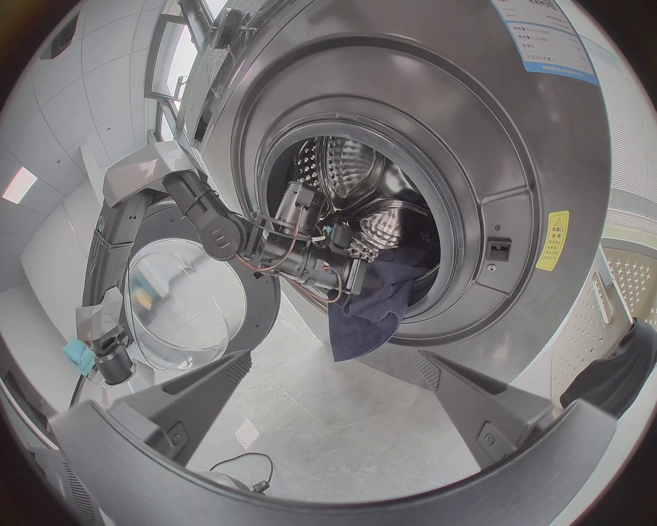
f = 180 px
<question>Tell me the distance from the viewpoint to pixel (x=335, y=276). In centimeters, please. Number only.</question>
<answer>23.9</answer>
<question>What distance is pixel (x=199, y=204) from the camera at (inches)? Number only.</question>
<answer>7.2</answer>
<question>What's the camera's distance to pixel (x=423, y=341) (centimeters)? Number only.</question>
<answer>26.6</answer>
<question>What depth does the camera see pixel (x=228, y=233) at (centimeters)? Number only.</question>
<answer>19.4</answer>
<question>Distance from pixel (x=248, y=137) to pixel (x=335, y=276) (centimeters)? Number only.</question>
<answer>23.9</answer>
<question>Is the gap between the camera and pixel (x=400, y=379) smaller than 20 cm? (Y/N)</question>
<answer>N</answer>
